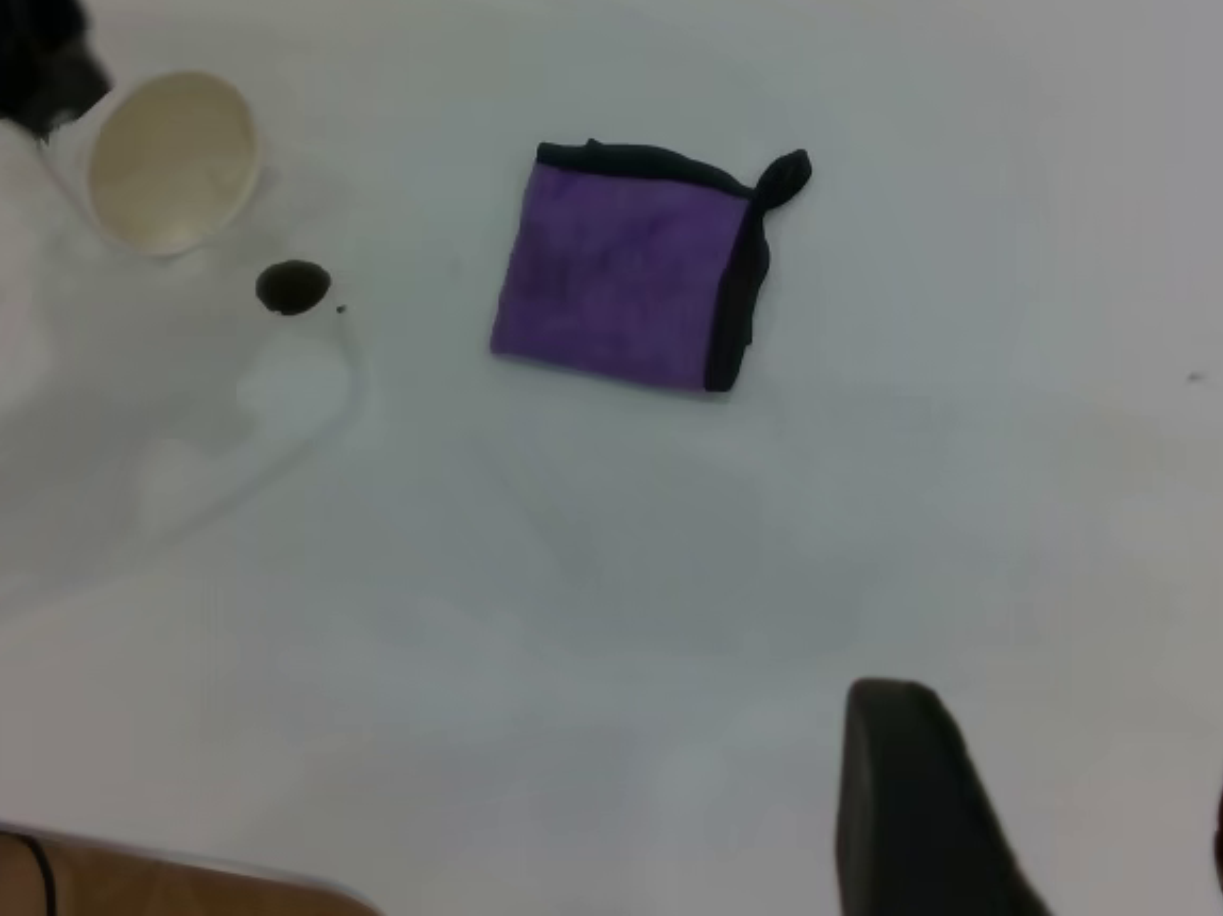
Scanning this image left to right, as in English, would you reach the stain after or before the centre?
Options: before | after
=> before
Suppose the image is rotated so its right edge becomes the top edge. Would the cup be above or below the rag?
Options: below | above
=> below
Should a planner that only sees the left half of the picture be able to grasp the stain?
Options: no | yes
=> yes
Listing the cup and the rag by position from left to right, someone accidentally reversed the order. Which ended up last, the rag or the cup?
Options: the rag | the cup
=> the cup
At the same range, which of the stain or the rag would return fewer points to a depth camera?
Options: the rag | the stain
=> the stain
